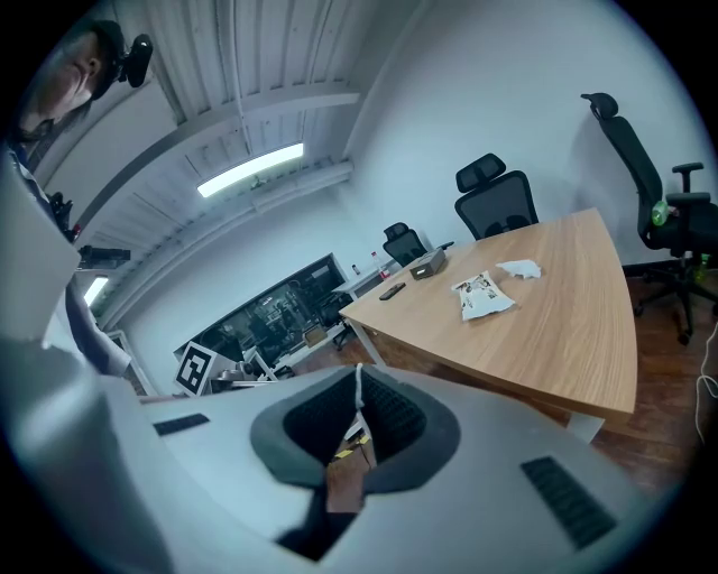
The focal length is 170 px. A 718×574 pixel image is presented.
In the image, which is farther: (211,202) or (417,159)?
(211,202)

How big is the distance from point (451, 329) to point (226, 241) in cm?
345.7

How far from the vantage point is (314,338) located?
292.4cm

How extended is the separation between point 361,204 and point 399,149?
138.2 cm

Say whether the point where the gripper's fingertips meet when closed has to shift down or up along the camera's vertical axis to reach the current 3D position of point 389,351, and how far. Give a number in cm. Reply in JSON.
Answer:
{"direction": "down", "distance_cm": 64.9}

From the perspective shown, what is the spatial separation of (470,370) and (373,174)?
2757mm

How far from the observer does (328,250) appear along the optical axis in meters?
3.104

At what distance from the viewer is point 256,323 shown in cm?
276.3

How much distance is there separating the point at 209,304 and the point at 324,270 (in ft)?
7.267

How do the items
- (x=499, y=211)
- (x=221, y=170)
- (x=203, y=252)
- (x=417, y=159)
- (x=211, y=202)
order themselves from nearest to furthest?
1. (x=499, y=211)
2. (x=221, y=170)
3. (x=417, y=159)
4. (x=211, y=202)
5. (x=203, y=252)

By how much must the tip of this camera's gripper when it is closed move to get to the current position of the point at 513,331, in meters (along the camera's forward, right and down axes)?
(0.124, 0.279, 0.028)

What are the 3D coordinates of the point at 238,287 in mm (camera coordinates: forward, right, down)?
(2594, -2087, 35)

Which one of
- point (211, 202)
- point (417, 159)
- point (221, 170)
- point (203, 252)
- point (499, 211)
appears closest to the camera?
point (499, 211)

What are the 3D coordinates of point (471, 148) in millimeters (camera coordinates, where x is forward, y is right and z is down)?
(1075, 995, -1204)

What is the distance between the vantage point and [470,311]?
1.103 feet

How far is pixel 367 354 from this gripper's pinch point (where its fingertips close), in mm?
1970

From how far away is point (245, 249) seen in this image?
262.6 cm

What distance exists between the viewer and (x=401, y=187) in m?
2.030

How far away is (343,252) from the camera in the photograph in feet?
10.474

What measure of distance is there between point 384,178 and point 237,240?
2642 mm

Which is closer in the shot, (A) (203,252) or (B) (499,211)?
(B) (499,211)

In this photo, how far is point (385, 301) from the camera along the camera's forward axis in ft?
2.694

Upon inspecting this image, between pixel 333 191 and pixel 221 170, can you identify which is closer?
pixel 221 170

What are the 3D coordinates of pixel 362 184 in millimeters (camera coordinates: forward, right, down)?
(2622, 79, -1718)

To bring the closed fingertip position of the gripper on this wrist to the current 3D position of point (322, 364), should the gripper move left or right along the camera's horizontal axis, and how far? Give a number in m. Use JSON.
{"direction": "left", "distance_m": 0.498}

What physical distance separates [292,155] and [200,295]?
9.002 ft

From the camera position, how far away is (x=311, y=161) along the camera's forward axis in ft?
8.871
